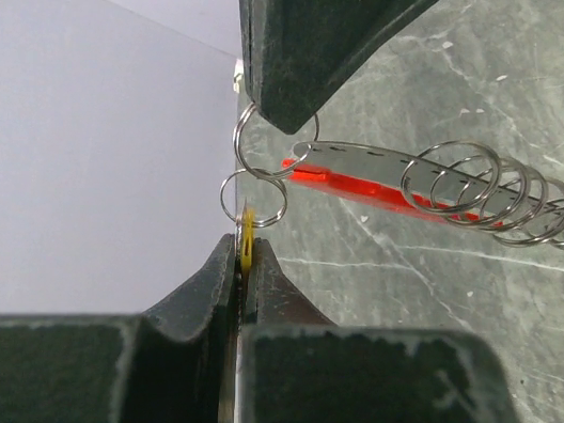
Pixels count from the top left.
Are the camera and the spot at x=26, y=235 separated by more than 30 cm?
Yes
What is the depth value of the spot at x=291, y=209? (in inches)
Depth: 22.5 in.
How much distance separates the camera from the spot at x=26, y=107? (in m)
The spot at x=26, y=107 sits about 0.535 m away.
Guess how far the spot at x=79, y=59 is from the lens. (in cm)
That's 59.8 cm.
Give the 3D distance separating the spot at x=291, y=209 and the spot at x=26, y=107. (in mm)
Roughly 379 mm.
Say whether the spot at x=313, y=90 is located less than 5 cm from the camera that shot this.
No
